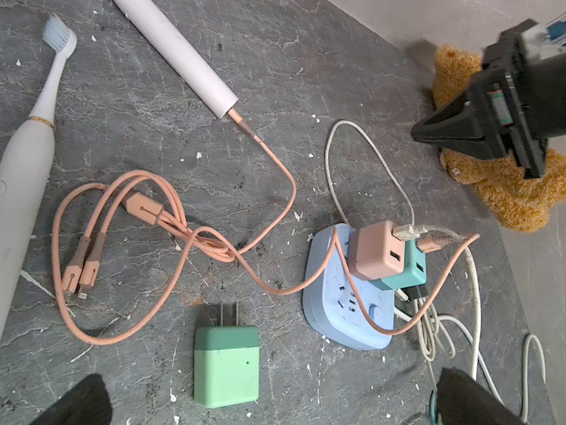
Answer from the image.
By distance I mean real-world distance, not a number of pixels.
Tell me how far it is between the point at [477, 369] and the point at [348, 59]. No need to be exact.
Answer:
Roughly 44 cm.
How far does the camera sit from the point at [348, 59]? No need to be exact.
Answer:
I'd estimate 49 cm.
The point at [235, 320] from the point at [383, 206], distance? No need to be exact.
Answer:
Roughly 25 cm in a straight line.
Tell me which of the point at [383, 206] and the point at [235, 320] is more distant from the lens.
Answer:
The point at [383, 206] is more distant.
